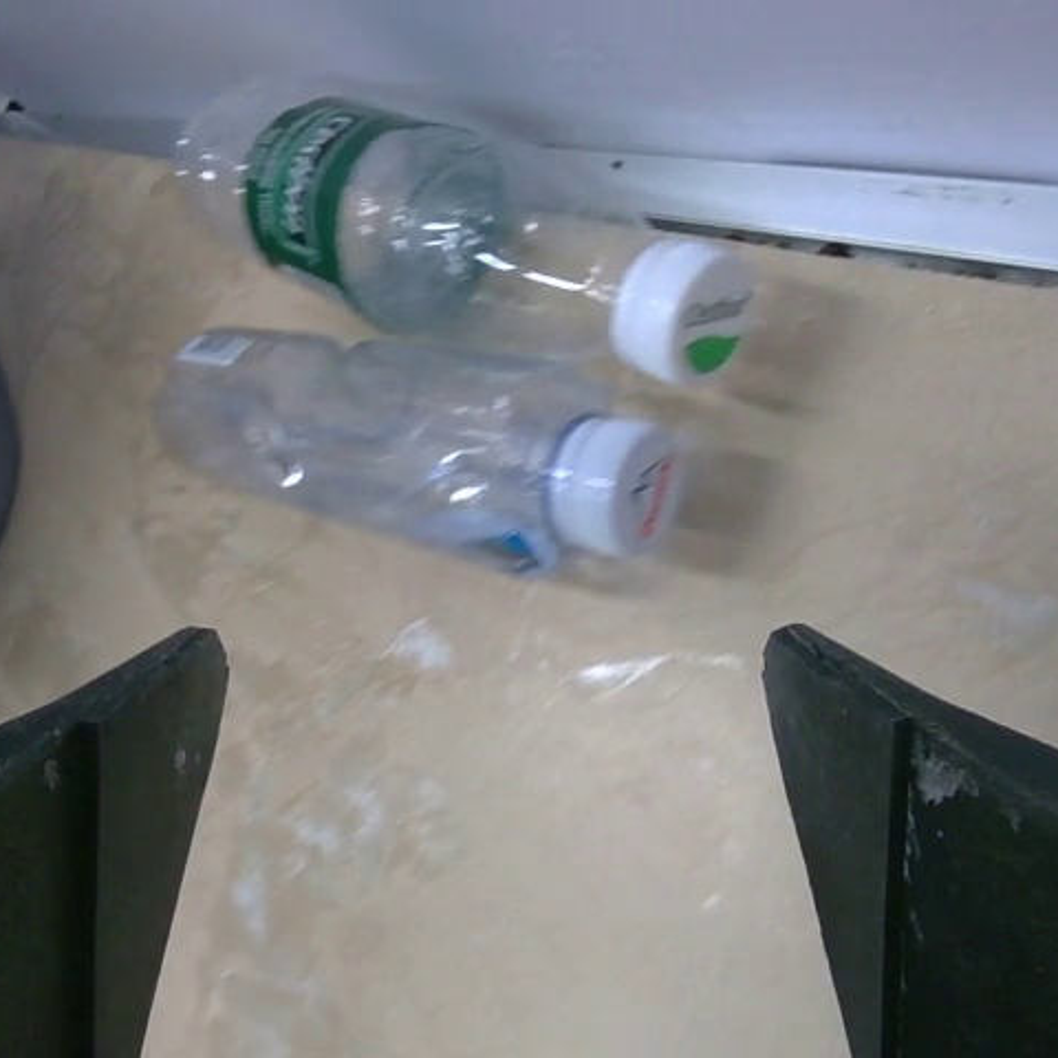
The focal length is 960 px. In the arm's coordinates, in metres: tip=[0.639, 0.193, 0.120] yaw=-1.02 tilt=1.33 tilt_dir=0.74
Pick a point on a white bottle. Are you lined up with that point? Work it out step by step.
White bottle: pixel (424, 219)
Where the gripper would land if lowered straight down: (743, 730)
Gap right in the image: about -0.056 m
Gap up in the image: about 0.138 m
Image right, in the arm's axes = (cos(yaw), sin(yaw)) = (cos(-1.02), sin(-1.02)) = (0.523, -0.852)
Image up, in the arm's axes = (-sin(yaw), cos(yaw)) = (0.852, 0.523)
Move = gap right * image right + gap up * image up = -0.056 * (0.523, -0.852) + 0.138 * (0.852, 0.523) = (0.088, 0.120) m
New position = tip + move = (0.639, 0.193) + (0.088, 0.120) = (0.727, 0.313) m
Length of the move = sqrt(0.088^2 + 0.120^2) = 0.149 m
Lined up (within 0.02 m)? 0.149 >= 0.02, so no
